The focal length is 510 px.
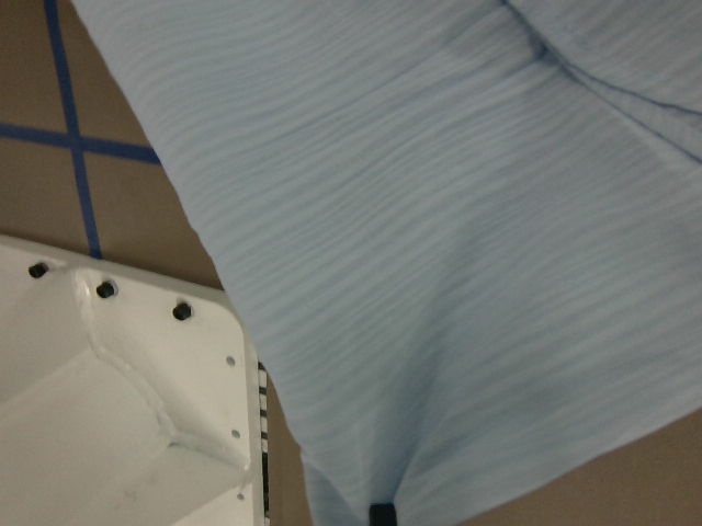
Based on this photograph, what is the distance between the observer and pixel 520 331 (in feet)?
0.639

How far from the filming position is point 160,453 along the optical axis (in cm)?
33.9

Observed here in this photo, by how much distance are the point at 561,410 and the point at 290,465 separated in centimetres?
20.2

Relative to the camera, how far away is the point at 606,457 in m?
0.236

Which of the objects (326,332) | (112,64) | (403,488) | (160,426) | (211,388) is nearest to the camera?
(403,488)

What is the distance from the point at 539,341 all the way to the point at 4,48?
330 mm

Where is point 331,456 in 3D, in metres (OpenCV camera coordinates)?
(-0.007, 0.069, 0.179)

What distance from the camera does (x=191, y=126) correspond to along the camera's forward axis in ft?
0.741

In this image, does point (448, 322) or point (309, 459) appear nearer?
point (309, 459)

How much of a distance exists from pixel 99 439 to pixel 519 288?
0.914 feet

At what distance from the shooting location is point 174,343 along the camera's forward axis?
1.040 feet

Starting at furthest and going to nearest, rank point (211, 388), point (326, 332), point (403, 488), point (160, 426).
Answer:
point (160, 426), point (211, 388), point (326, 332), point (403, 488)

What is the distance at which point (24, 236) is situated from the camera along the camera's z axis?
0.351 metres

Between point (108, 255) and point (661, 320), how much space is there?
1.007 feet

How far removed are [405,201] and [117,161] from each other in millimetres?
181

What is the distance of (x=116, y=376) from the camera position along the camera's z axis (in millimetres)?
344

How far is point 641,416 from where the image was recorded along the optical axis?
0.624 ft

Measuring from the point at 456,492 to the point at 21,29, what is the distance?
326mm

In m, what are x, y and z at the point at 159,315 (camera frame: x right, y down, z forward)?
(-0.119, 0.033, 0.312)

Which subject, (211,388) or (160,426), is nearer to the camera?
(211,388)

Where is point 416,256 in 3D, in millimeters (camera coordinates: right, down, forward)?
(26, -2, 207)

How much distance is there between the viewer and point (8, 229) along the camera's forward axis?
35.4 centimetres

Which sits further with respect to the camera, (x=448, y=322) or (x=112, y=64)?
(x=112, y=64)
